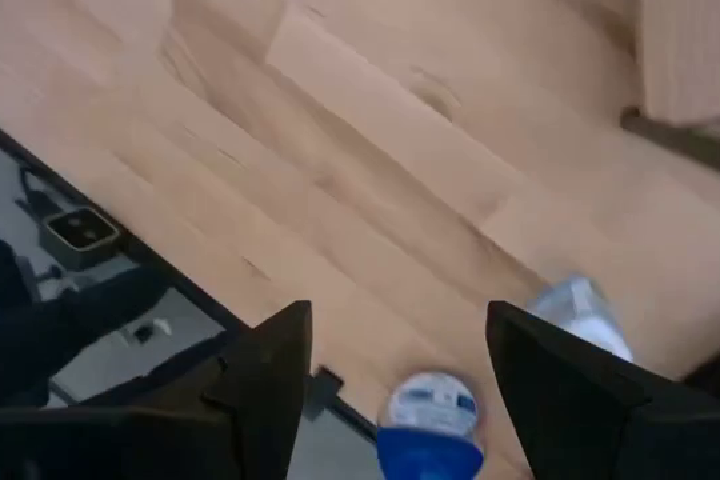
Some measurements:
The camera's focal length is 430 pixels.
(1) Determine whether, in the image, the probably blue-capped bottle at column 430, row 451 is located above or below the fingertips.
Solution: below
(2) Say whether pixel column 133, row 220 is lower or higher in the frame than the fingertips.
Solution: higher
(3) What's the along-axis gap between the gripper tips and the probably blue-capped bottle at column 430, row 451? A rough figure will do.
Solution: 4in
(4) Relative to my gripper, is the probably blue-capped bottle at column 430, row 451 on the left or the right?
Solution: right
